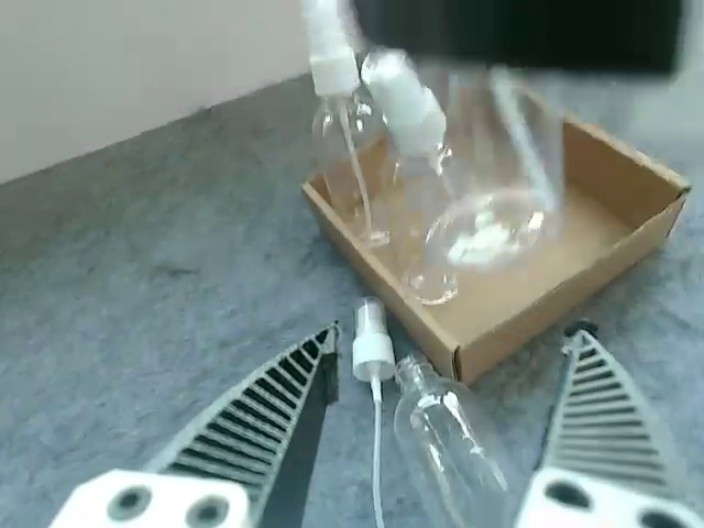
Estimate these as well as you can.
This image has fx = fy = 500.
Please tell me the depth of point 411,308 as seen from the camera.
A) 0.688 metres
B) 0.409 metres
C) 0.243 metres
C)
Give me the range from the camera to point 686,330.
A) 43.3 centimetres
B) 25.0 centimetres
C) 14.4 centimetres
B)
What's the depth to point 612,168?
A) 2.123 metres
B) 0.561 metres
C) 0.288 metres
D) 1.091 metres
C)
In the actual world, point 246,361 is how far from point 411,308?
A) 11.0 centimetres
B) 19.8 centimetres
A)
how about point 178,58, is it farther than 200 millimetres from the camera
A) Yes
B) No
A)
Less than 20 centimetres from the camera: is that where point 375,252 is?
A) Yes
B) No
B)
